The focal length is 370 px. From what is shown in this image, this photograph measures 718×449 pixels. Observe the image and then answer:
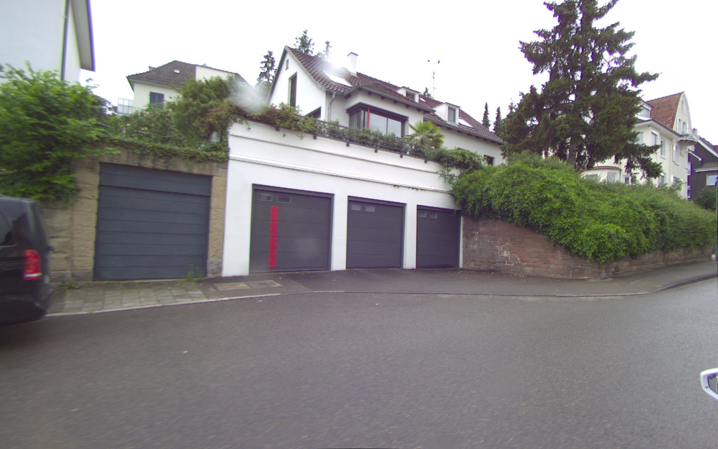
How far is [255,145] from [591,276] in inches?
413

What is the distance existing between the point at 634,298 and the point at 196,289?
9475 millimetres

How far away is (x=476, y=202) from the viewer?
46.4 feet

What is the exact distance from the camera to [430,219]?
1487cm

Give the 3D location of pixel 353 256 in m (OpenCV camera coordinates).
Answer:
(-0.29, 0.98, 12.66)

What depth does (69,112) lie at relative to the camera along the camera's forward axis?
8.04 meters

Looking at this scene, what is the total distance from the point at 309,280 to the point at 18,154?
675cm

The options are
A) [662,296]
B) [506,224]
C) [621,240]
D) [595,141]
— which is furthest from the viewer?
[595,141]

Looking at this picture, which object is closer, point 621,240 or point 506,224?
point 621,240

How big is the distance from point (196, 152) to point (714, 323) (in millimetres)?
11139

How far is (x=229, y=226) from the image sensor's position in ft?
33.3

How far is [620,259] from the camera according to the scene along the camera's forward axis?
11.9m

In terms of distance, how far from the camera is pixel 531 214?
12.4m

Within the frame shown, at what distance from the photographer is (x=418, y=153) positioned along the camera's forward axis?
47.5ft

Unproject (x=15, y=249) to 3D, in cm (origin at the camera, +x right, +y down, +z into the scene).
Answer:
(-421, 25, 448)

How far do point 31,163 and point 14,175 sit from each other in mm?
696

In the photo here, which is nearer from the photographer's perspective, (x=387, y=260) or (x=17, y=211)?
(x=17, y=211)

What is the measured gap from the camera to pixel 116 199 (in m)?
8.95

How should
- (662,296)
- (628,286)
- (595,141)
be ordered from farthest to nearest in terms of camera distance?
(595,141), (628,286), (662,296)

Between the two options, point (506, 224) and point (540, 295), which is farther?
point (506, 224)

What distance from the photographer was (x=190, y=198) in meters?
9.86

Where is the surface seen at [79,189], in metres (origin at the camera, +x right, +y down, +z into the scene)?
(-6.40, -0.81, 8.33)

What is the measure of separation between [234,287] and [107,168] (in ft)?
13.7
